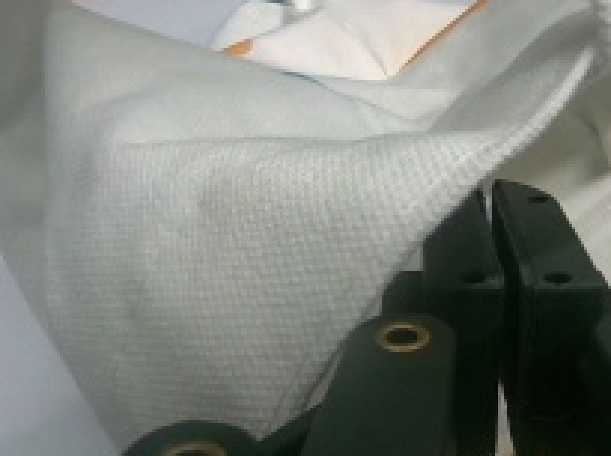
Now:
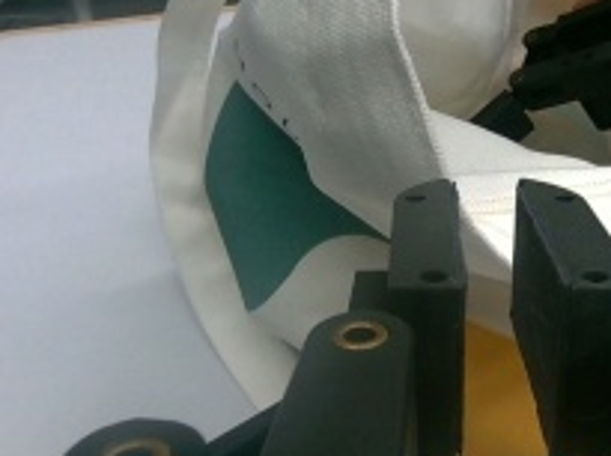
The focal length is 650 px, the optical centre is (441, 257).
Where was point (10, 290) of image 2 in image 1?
out of view
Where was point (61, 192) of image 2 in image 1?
out of view
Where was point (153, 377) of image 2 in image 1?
[70, 451]
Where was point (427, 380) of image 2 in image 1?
on the gripper
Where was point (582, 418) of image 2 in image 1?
on the gripper
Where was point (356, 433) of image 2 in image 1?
on the gripper
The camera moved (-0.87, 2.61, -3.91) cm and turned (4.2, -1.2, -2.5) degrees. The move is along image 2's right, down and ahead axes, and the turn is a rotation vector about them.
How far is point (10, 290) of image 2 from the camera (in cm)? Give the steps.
In image 1: out of view, so can't triangulate
Estimated depth ≈ 25.5 cm
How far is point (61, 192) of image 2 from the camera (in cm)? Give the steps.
In image 1: out of view, so can't triangulate
Estimated depth ≈ 30.0 cm
